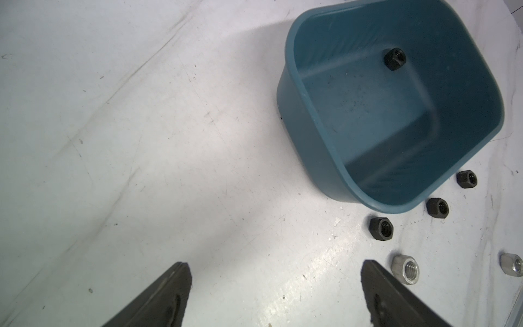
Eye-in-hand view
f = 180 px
Prompt: Give the sideways, vertical and forward/back distances from the fingertips to the silver nut at (404, 267). Report lengths in millimeters.
Response: Right by 140 mm; down by 86 mm; forward by 60 mm.

Prompt: Do you know how far the fingertips are from the dark teal storage box at (385, 131)? Report lengths in millimeters.
Response: About 216 mm.

Prompt: Tool tip moves 200 mm along its heading. Still short of the black nut at (380, 226) afterwards? Yes or no?
Response: No.

Prompt: For alignment with the black nut at (380, 226), what lateral step should the arm take? Report lengths in millimeters.
Response: Right by 116 mm.

